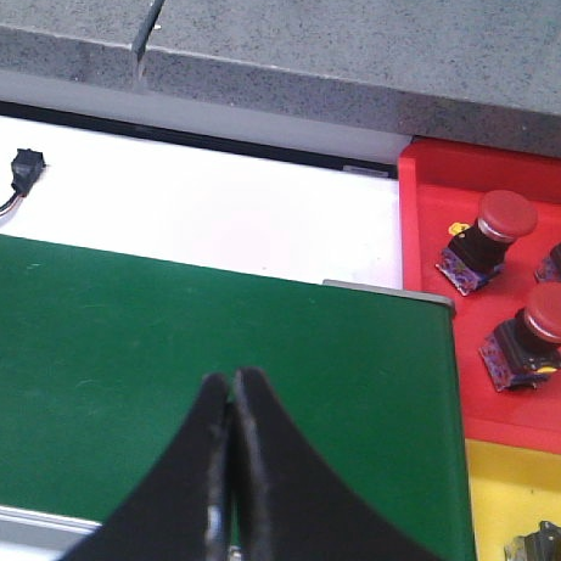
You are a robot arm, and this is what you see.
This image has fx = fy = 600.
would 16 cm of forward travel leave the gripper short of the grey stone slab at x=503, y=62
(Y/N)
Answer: Y.
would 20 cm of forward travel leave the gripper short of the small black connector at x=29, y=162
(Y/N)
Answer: Y.
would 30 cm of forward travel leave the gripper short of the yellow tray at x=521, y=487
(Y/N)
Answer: N.
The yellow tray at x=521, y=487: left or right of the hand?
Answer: Easy: right.
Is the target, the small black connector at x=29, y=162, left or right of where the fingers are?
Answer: For the small black connector at x=29, y=162, it's left.
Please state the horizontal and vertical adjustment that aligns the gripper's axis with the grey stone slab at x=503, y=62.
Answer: It's 20.6 cm to the right and 4.6 cm up in the gripper's frame.
